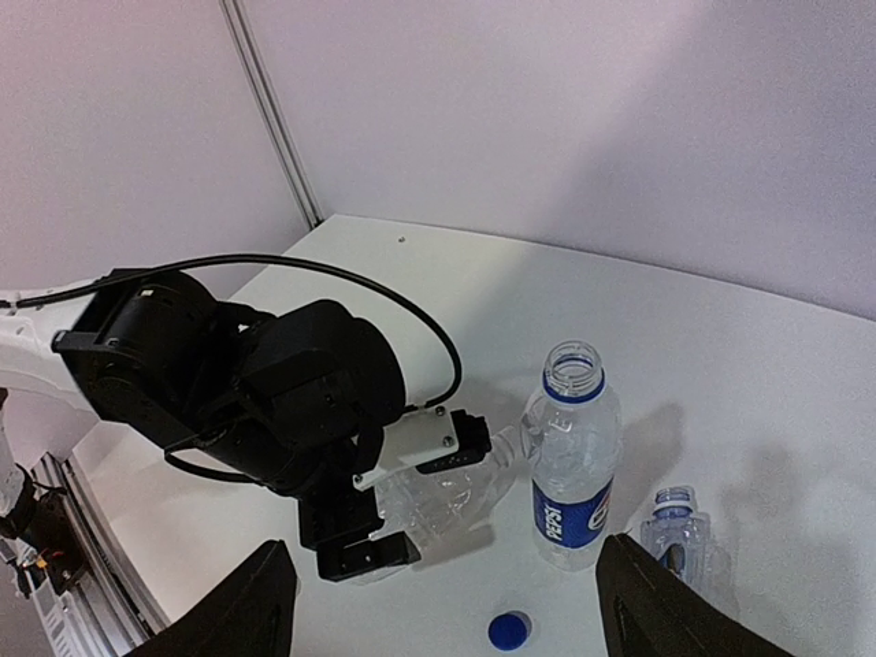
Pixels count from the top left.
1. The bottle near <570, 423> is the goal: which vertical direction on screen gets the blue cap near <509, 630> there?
up
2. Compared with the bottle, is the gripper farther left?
yes
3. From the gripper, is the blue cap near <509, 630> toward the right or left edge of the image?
right
